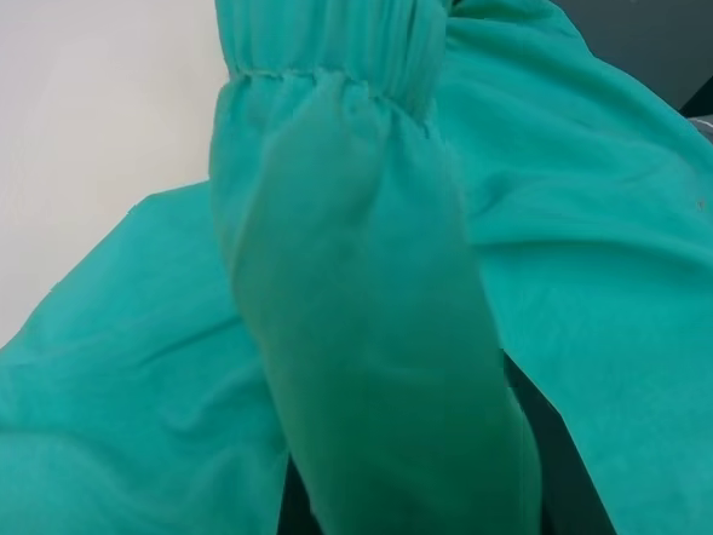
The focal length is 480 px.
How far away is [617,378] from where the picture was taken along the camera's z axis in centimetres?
11.5

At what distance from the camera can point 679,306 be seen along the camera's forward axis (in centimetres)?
12.3

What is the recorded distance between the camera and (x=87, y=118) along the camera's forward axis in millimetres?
244

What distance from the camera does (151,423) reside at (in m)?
0.125

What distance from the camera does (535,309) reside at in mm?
121

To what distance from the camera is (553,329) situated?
0.391 ft

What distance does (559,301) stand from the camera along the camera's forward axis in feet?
0.398
